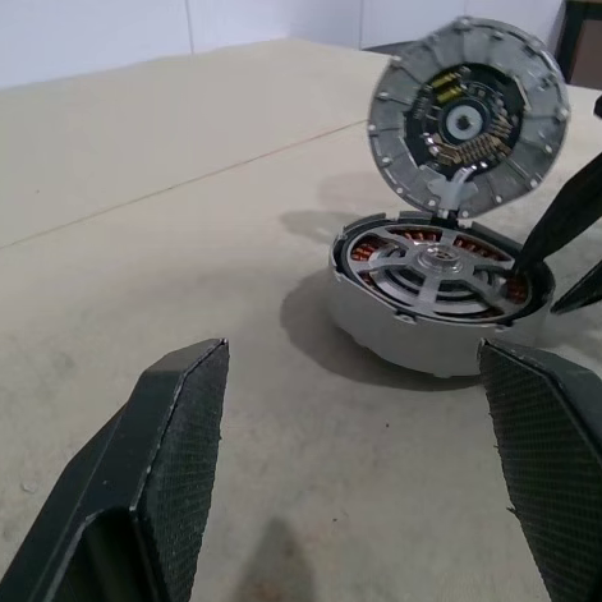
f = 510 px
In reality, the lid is 8.2 centimeters wide.
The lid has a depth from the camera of 21.3 centimeters.
